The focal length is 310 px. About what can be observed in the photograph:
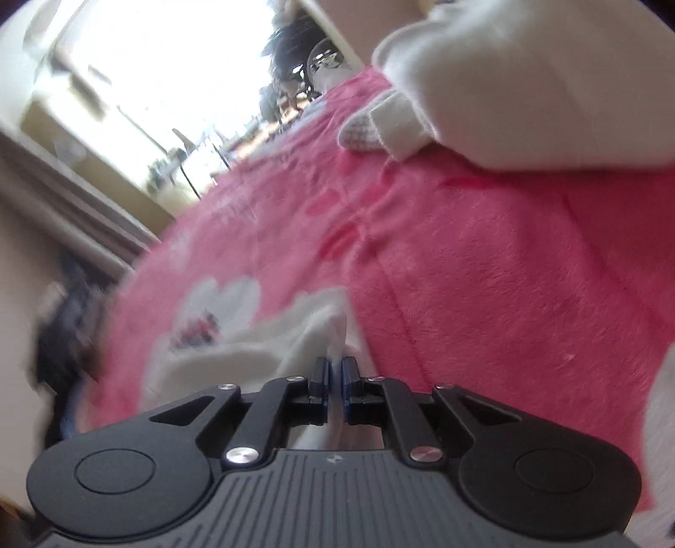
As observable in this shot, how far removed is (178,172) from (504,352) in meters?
2.745

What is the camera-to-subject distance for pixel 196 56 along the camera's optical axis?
2.351 m

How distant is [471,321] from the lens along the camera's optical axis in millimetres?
193

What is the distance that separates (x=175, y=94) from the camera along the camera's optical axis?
2581 millimetres

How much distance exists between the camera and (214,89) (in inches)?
104.32

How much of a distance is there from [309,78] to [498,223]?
1.993 m

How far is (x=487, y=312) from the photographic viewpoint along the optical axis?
18.8cm

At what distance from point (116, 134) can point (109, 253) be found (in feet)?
4.002

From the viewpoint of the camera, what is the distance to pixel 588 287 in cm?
14.7

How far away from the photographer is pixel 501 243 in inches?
8.17

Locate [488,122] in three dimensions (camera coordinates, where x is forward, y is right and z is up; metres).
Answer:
(0.191, 0.113, 0.124)

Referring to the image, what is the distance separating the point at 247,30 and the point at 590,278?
3407 millimetres

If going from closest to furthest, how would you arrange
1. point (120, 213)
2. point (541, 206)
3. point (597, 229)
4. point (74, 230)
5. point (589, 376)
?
point (589, 376), point (597, 229), point (541, 206), point (74, 230), point (120, 213)

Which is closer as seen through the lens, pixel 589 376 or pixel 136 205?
pixel 589 376

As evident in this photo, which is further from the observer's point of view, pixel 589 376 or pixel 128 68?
pixel 128 68

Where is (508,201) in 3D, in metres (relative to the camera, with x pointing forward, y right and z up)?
(0.221, 0.138, 0.071)

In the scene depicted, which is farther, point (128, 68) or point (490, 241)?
point (128, 68)

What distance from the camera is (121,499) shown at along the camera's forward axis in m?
0.037

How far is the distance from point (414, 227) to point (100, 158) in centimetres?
221.9

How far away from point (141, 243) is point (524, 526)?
6.328ft

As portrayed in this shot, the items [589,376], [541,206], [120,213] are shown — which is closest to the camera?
[589,376]

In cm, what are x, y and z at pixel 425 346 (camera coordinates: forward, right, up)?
(20.5, 6.0, -3.8)

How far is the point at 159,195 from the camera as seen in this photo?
1.939 meters
